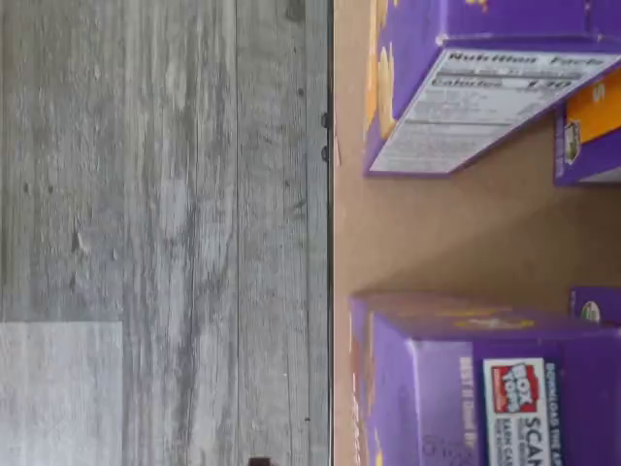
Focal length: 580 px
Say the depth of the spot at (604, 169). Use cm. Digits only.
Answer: 27.1
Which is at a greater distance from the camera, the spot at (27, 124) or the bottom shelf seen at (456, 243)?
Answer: spot at (27, 124)
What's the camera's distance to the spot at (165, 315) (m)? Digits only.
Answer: 0.391
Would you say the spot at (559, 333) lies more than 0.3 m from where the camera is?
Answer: no
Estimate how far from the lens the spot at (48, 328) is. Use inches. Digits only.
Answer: 15.4
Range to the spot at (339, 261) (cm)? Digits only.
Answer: 32.7
